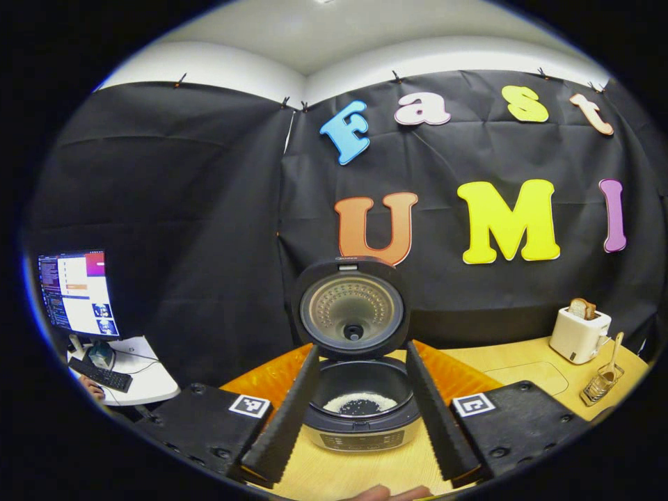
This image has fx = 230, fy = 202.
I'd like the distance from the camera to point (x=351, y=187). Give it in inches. 31.4 inches
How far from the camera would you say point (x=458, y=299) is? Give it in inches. 23.1 inches
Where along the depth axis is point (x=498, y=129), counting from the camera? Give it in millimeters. 466 millimeters
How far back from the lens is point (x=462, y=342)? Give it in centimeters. 59.9 centimeters
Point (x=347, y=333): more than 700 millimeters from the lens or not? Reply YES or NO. NO
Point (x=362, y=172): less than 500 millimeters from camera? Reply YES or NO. NO
